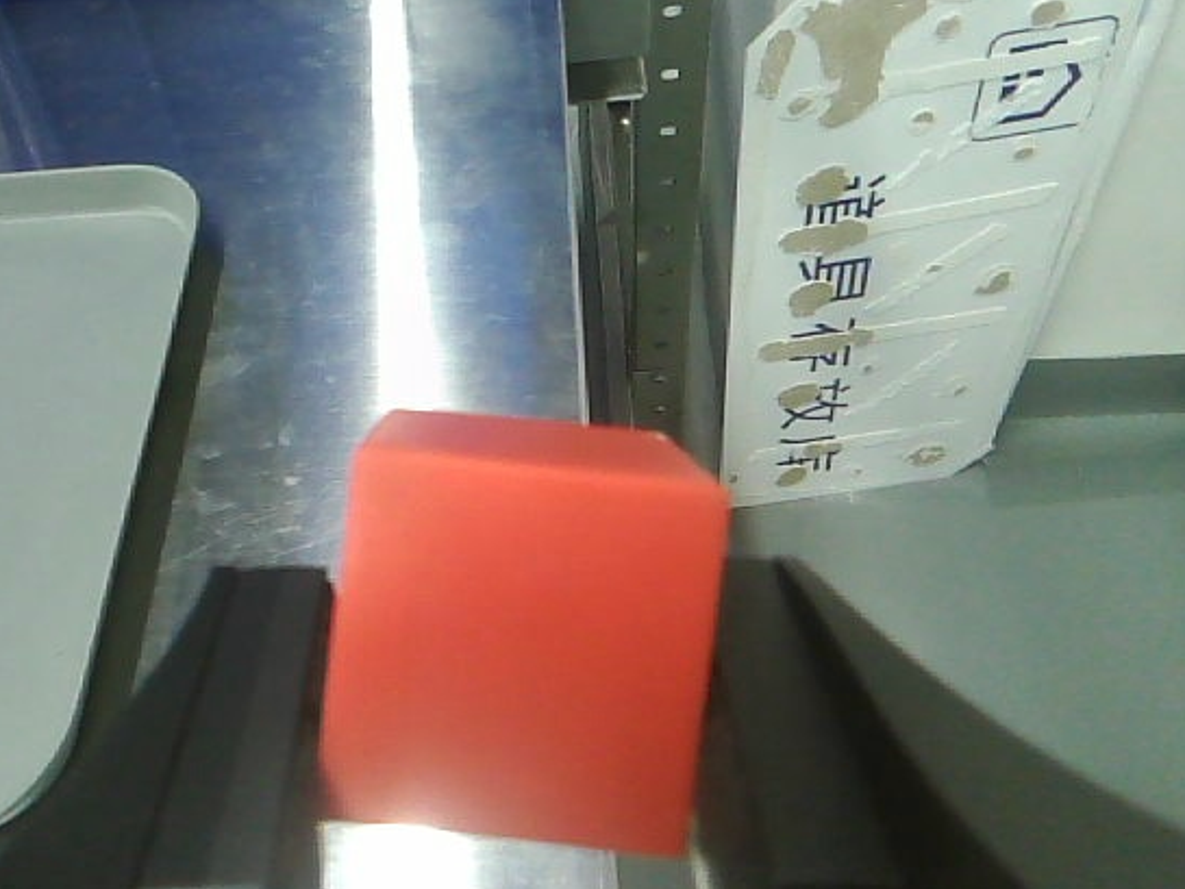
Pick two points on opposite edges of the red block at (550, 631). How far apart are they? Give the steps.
Real span ≈ 3.3 cm
Endpoints: (337, 607), (710, 649)
Span in the image = √((710 - 337)² + (649 - 607)²) = 375 px
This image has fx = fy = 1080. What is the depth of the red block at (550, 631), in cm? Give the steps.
Depth = focal length × real span / span in the image = 1080 × 3.3 / 375 = 9.5 cm
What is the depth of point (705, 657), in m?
0.095
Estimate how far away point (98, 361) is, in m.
0.367
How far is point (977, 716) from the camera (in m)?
0.083
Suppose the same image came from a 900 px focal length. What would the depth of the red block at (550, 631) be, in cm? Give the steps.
Depth = focal length × real span / span in the image = 900 × 3.3 / 375 = 7.9 cm
